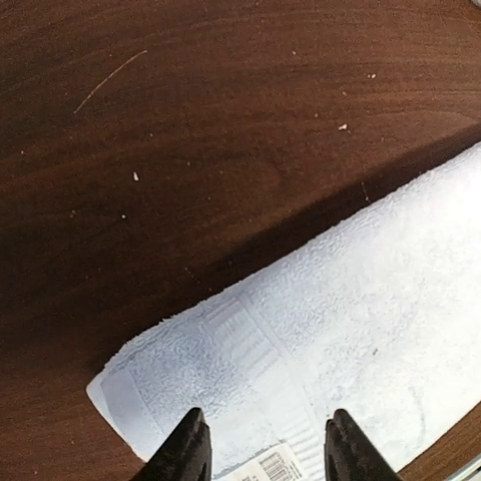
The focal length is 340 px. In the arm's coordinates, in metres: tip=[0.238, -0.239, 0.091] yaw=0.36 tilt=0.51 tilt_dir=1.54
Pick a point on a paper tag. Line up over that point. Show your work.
Paper tag: pixel (276, 467)
Where the gripper would land: (237, 363)
Error right in the picture ≈ 0.021 m
Error up in the picture ≈ -0.068 m
Picture right, in the arm's axes = (cos(yaw), sin(yaw)) = (cos(0.36), sin(0.36)) = (0.936, 0.352)
Picture up, in the arm's axes = (-sin(yaw), cos(yaw)) = (-0.352, 0.936)
Move = error right × picture right + error up × picture up = 0.021 × (0.936, 0.352) + (-0.068) × (-0.352, 0.936) = (0.044, -0.056) m
New position = tip + move = (0.238, -0.239) + (0.044, -0.056) = (0.282, -0.295) m
Length of the move = √(0.044² + (-0.056)²) = 0.071 m
Lined up already (within 0.02 m)? 0.071 ≥ 0.02, so no
